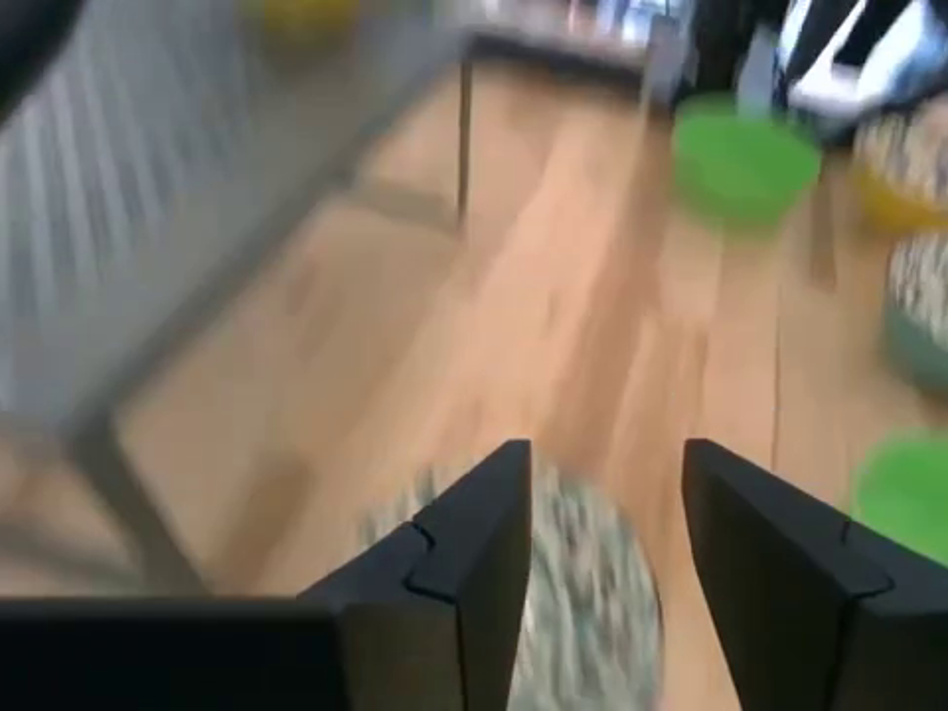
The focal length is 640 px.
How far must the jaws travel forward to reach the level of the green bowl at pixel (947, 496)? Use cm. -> Close to 19.3 centimeters.
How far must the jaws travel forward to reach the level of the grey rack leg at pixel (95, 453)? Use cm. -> Close to 6.1 centimeters.
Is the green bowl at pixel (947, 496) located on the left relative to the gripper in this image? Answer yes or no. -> no
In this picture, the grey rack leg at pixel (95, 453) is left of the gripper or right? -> It's left for the grey rack leg at pixel (95, 453).
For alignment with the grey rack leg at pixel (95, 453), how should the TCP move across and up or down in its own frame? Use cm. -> The in-plane displacement from the gripper axis to the grey rack leg at pixel (95, 453) amounts to 13.9 centimeters left and 2.9 centimeters down.
